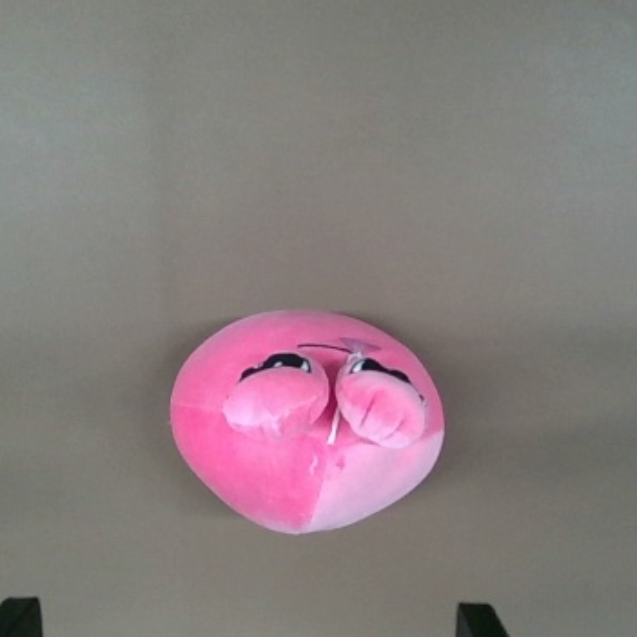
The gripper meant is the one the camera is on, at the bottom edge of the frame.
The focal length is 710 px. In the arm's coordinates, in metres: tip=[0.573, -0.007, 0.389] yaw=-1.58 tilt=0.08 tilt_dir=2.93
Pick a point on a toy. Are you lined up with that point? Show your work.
Toy: at (311, 418)
Where the gripper would land: (284, 407)
Error right in the image ~ 0.013 m
Error up in the image ~ -0.009 m
Image right, in the arm's axes = (cos(yaw), sin(yaw)) = (cos(-1.58), sin(-1.58)) = (-0.009, -1.000)
Image up, in the arm's axes = (-sin(yaw), cos(yaw)) = (1.000, -0.009)
Move = error right * image right + error up * image up = 0.013 * (-0.009, -1.000) + (-0.009) * (1.000, -0.009) = (-0.009, -0.013) m
Target = tip + move = (0.573, -0.007) + (-0.009, -0.013) = (0.564, -0.020) m
Length of the move = sqrt((-0.009)**2 + (-0.013)**2) = 0.016 m
Lined up (within 0.02 m)? 0.016 < 0.02, so yes
